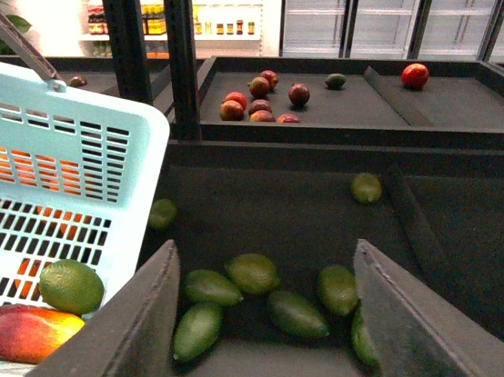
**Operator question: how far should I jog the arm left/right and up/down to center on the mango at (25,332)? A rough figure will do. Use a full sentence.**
To center the mango at (25,332) on the tool axis, the gripper moves 22cm left and 26cm down.

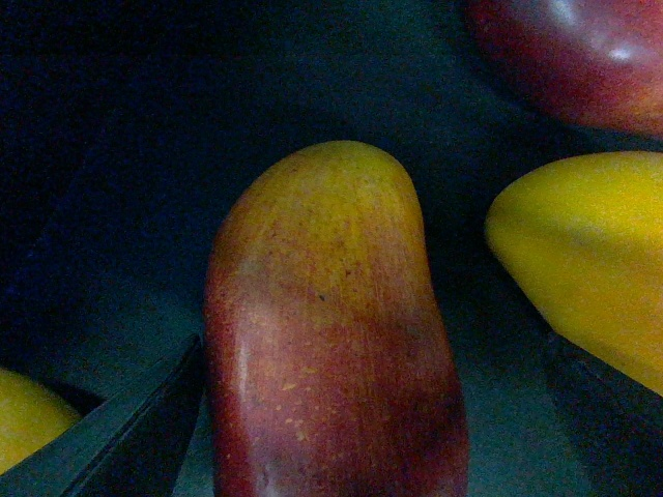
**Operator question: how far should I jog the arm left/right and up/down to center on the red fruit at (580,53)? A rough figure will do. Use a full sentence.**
To center the red fruit at (580,53) on the tool axis, the gripper moves 6cm right and 6cm up.

